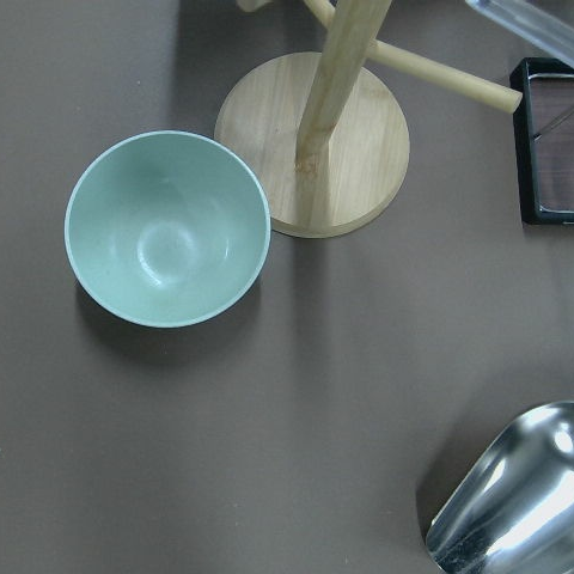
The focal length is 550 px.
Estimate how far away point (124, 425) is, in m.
0.391
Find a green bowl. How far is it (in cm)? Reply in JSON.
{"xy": [166, 218], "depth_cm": 41.2}
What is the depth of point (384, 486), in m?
0.384
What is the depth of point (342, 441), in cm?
39.0
